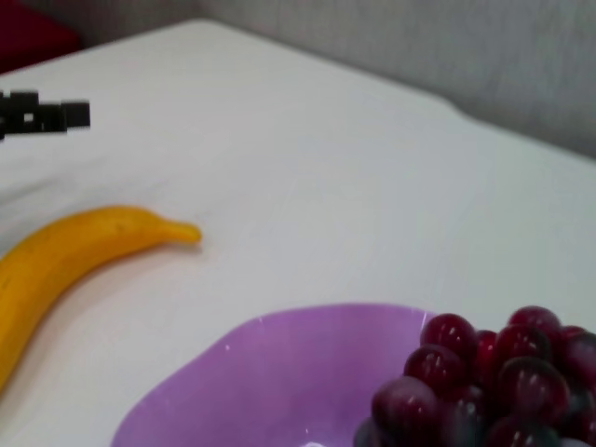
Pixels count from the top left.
far object the spot at [394, 343] vs the spot at [38, 117] ... The spot at [38, 117]
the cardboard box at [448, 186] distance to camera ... Not in the image
far object the spot at [121, 250] vs the plate at [279, 373] ... The spot at [121, 250]
measured depth of the banana at [69, 250] ... 35.1cm
the spot at [553, 78] range from camera ... 54.4cm
